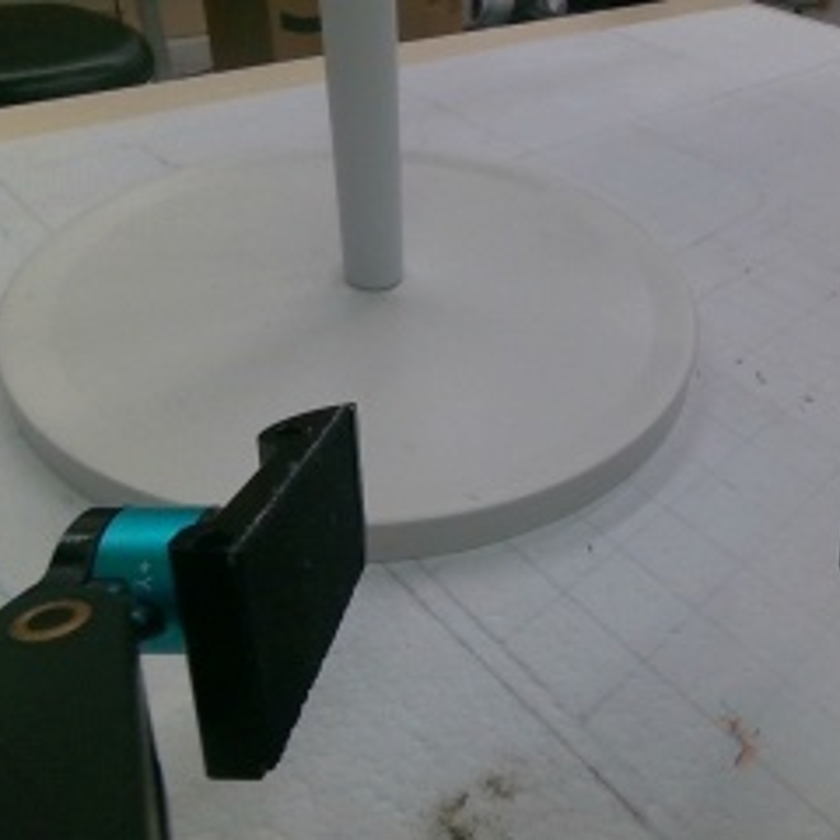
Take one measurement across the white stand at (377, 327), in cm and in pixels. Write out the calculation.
Physical size: about 20.2 cm
Edges: (37, 258), (685, 391)
Size in pixels = sqrt((685 - 37)^2 + (391 - 258)^2) = 662 px
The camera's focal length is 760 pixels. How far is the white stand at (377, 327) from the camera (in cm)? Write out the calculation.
Distance from the camera = focal length * physical size / size in pixels = 760 * 20.2 / 662 = 23.2 cm
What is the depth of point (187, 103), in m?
0.372
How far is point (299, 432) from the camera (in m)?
0.096
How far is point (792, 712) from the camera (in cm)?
15.7
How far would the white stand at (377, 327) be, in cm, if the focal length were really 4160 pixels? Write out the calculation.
Distance from the camera = focal length * physical size / size in pixels = 4160 * 20.2 / 662 = 126.9 cm
